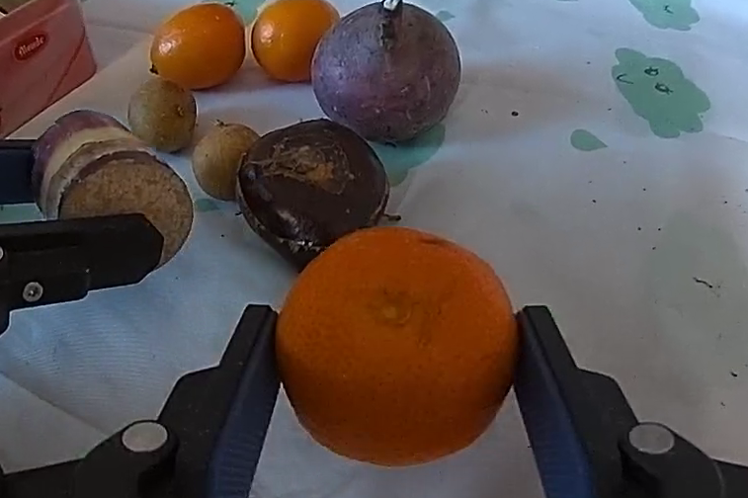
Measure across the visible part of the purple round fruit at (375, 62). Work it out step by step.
Actual span ≈ 4.9 cm
Opposite edges: (325, 34), (451, 105)
Apparent span = sqrt((451 - 325)^2 + (105 - 34)^2) = 145 px
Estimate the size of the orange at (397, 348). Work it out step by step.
Actual span ≈ 4.3 cm
Opposite edges: (288, 294), (502, 401)
Apparent span = sqrt((502 - 288)^2 + (401 - 294)^2) = 239 px
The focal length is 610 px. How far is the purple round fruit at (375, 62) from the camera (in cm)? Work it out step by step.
Distance from the camera = focal length * actual span / apparent span = 610 * 4.9 / 145 = 20.6 cm
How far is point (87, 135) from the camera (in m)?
0.140
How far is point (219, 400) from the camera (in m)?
0.081
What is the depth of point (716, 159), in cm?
21.1
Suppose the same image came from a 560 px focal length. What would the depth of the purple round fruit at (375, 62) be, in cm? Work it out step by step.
Distance from the camera = focal length * actual span / apparent span = 560 * 4.9 / 145 = 18.9 cm
